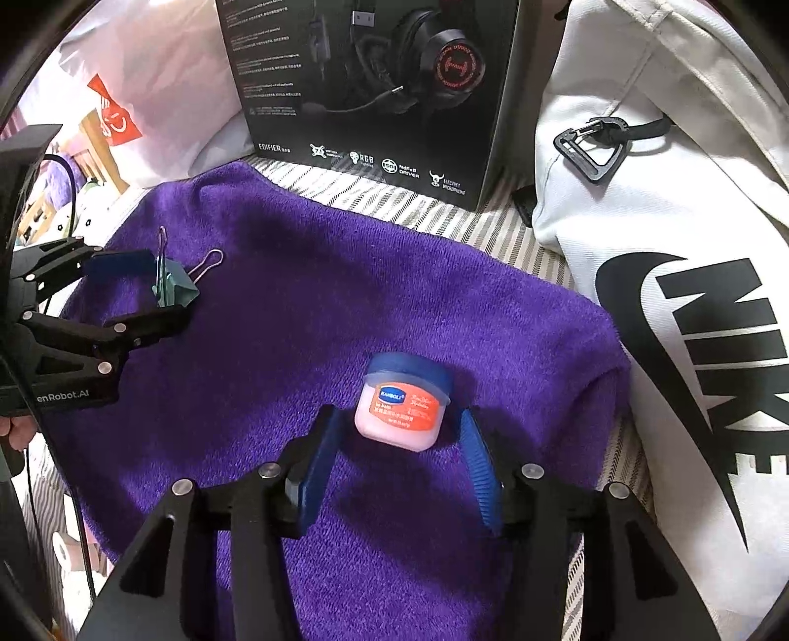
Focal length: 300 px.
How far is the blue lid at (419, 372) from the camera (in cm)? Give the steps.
True size ≈ 3.3 cm
Edge pixels: (371, 359), (452, 381)
Size in pixels = sqrt((452 - 371)^2 + (381 - 359)^2) = 84 px
Depth = focal length * true size / size in pixels = 300 * 3.3 / 84 = 11.8 cm
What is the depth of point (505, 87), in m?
0.11
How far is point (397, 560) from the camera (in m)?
0.10
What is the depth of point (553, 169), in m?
0.13
